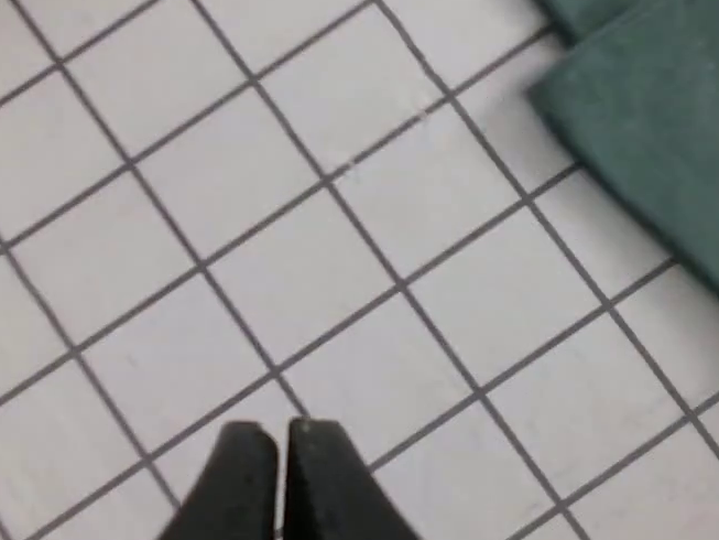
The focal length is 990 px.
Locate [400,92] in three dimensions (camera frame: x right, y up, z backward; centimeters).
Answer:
(1.2, 5.5, -30.8)

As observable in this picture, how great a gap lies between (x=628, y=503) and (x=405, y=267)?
0.09 metres

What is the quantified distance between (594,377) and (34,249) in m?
0.17

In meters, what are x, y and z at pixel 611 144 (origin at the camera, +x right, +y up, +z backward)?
(0.075, 0.038, -0.306)

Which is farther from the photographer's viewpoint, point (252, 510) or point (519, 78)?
point (519, 78)

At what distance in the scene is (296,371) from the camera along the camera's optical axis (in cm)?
29.7

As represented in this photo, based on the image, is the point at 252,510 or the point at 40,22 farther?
the point at 40,22

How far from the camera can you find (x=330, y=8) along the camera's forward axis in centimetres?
30.9

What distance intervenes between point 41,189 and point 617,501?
19.4cm

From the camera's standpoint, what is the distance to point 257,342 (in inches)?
11.69

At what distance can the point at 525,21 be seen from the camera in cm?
31.5

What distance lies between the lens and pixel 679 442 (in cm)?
30.5

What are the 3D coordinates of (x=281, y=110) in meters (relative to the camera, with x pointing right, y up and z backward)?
(-0.024, 0.049, -0.304)

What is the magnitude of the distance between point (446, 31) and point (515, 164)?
0.05m

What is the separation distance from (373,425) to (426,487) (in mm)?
23

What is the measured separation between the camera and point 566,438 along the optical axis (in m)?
0.30

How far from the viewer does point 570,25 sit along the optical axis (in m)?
0.32

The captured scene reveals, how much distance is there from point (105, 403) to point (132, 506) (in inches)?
1.22

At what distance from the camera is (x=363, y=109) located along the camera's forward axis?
306mm

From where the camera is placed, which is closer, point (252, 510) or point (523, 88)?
point (252, 510)

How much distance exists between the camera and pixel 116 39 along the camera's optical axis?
11.88 inches
